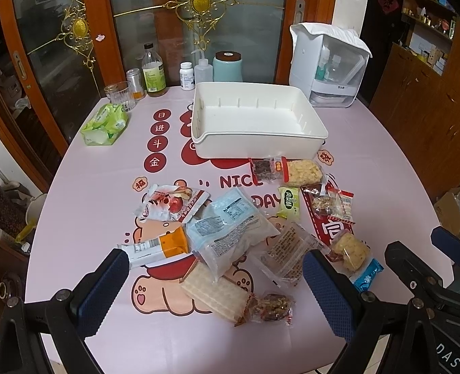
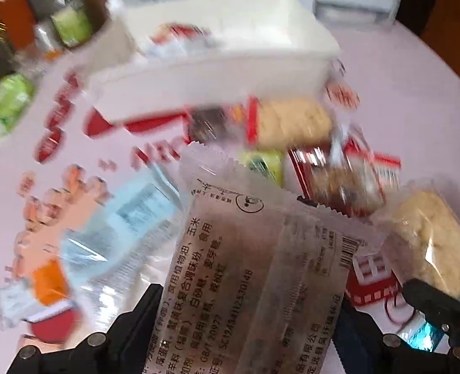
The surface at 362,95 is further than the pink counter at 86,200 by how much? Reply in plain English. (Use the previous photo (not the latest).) The front-to-back separation from the pink counter at 86,200 back to the surface at 362,95 is 207.6 centimeters.
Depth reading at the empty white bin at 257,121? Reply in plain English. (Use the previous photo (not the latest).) The empty white bin at 257,121 has a depth from the camera of 58.3 centimeters.
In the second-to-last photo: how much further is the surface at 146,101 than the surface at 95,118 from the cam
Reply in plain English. The depth gap between the surface at 95,118 and the farther surface at 146,101 is 16.3 centimeters.
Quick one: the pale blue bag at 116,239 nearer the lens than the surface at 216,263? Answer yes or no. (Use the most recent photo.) No.
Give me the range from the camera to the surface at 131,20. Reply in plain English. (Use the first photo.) Relative to the camera, the surface at 131,20 sits at a depth of 48.5 centimeters.
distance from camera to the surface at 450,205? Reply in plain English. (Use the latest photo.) The depth of the surface at 450,205 is 24.1 centimeters.
